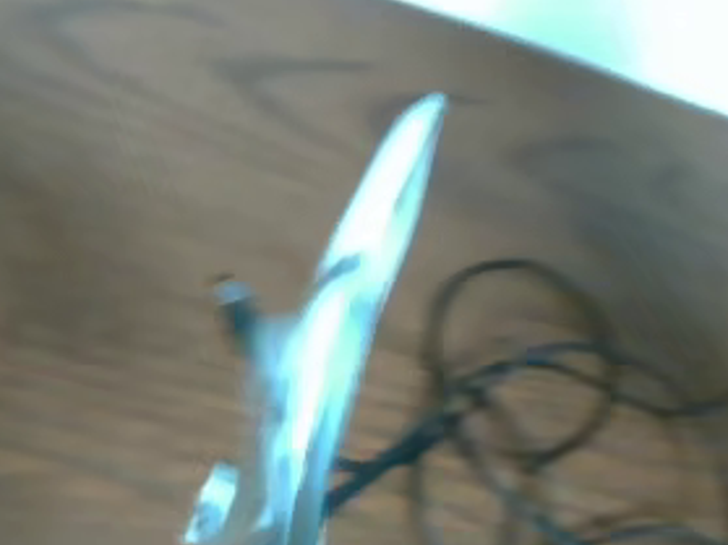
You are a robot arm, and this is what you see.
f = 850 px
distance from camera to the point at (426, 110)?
558 millimeters.
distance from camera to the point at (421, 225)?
517 millimeters.
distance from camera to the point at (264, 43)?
515 millimeters.
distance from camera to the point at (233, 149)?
471 millimeters.
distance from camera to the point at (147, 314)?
404 millimeters.
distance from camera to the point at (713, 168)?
694 millimeters.
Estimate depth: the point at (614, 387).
541 millimeters.
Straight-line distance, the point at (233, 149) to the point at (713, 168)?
409 millimeters.
